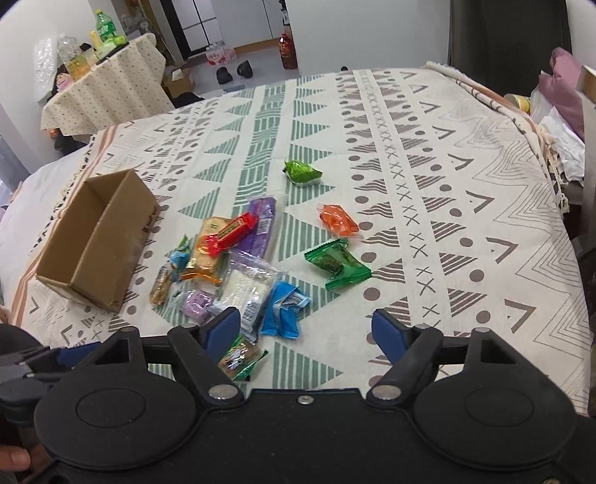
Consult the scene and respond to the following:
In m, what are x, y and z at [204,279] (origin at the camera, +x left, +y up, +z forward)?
(0.126, -0.043, 0.329)

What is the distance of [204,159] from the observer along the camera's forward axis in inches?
19.94

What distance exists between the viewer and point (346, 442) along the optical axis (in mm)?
42

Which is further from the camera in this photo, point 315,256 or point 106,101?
point 106,101

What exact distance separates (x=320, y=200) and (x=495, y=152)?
30.3 centimetres

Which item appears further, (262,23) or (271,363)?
(262,23)

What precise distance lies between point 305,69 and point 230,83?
70.4cm

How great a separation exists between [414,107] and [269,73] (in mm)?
1728

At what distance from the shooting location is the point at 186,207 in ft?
1.42

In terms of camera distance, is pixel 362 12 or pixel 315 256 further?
pixel 362 12

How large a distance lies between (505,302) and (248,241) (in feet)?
1.03

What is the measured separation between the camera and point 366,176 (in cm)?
39.7

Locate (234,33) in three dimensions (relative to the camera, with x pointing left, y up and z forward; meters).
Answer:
(0.720, 2.127, 2.131)

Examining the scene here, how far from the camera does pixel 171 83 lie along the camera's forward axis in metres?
1.75

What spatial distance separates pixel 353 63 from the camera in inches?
55.23

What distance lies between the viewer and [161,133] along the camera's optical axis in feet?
2.11

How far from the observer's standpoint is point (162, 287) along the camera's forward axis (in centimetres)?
33.2

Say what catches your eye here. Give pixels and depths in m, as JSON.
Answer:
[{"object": "tablecloth", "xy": [447, 186], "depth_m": 0.354}]
